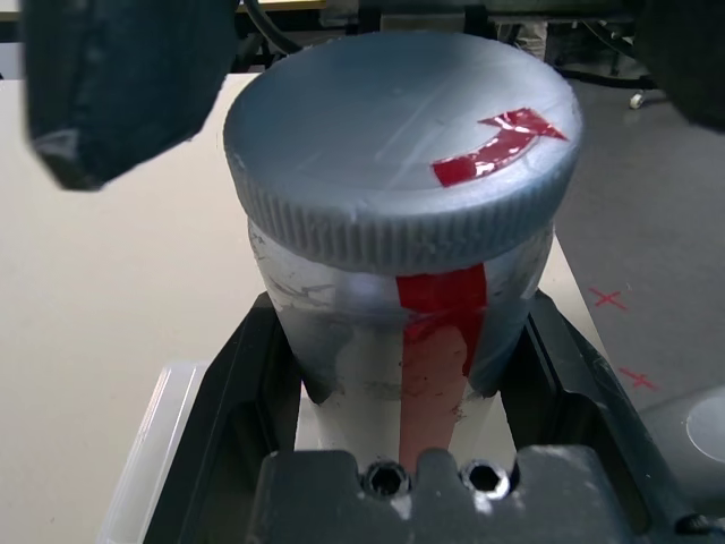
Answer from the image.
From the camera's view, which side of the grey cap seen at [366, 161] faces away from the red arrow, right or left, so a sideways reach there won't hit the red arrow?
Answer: left
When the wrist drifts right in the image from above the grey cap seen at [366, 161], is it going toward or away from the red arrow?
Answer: toward
